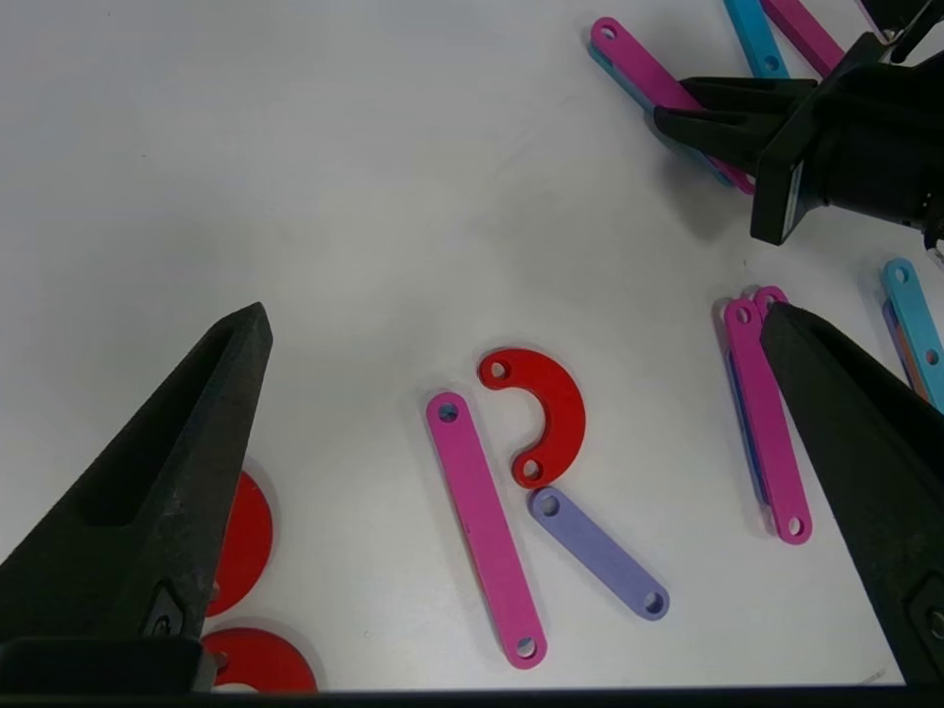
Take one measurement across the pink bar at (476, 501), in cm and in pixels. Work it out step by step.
Actual size ≈ 13.2 cm
Edge pixels: (441, 393), (530, 667)
Apparent size = sqrt((530 - 441)^2 + (667 - 393)^2) = 288 px
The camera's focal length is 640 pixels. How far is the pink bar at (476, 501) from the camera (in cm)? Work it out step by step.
Distance from the camera = focal length * actual size / apparent size = 640 * 13.2 / 288 = 29.3 cm
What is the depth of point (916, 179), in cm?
26.7
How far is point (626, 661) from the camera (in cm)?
30.6
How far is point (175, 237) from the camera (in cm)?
29.5
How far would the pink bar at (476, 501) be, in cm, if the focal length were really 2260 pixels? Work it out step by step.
Distance from the camera = focal length * actual size / apparent size = 2260 * 13.2 / 288 = 103.6 cm
